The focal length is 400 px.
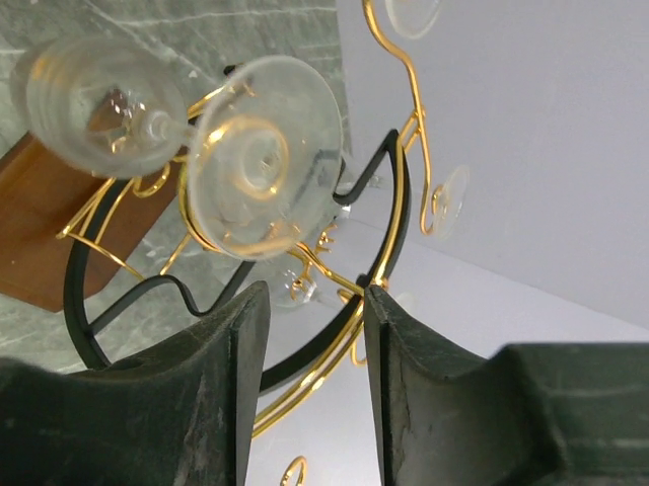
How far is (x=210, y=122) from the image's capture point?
118 millimetres

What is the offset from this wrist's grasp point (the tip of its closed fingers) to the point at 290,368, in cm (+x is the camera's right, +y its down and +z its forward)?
(-1.9, 5.0, 5.9)

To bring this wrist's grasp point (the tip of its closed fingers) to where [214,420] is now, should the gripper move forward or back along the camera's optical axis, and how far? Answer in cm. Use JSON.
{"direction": "back", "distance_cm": 7.3}

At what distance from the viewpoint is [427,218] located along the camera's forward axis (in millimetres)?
360

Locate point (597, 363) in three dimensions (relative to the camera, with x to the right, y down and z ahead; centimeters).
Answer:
(2.2, 1.0, 3.3)

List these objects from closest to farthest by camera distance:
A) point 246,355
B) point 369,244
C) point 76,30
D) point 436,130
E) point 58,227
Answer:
point 246,355
point 76,30
point 58,227
point 436,130
point 369,244

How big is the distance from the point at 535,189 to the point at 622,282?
17.7 cm

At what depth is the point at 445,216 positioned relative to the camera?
14.26 inches

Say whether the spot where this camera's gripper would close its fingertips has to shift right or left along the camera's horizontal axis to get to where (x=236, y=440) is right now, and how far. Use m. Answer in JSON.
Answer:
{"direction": "left", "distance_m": 0.019}

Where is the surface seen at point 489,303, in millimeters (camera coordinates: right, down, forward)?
(246, 99, 622)

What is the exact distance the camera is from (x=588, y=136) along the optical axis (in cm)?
46.0

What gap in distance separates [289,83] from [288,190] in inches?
1.55

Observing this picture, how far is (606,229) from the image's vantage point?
513mm

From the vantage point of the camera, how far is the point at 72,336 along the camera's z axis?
0.890 ft

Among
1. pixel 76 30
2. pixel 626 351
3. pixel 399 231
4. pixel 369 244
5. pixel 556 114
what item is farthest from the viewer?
pixel 369 244

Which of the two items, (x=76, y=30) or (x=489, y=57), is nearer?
(x=76, y=30)

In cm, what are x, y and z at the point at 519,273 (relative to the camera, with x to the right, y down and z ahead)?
(30.0, 5.4, 63.4)

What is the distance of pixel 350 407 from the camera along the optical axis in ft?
1.76

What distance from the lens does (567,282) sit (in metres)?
0.59

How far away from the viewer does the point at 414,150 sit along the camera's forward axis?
61.8cm

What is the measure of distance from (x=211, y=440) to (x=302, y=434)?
49.4cm

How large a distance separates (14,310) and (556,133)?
1.950ft

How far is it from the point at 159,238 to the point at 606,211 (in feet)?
1.78

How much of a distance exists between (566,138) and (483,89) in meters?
0.12

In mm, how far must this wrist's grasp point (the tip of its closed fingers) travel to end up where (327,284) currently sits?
539

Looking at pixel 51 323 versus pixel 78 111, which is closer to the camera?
pixel 78 111

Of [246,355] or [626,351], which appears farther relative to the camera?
[246,355]
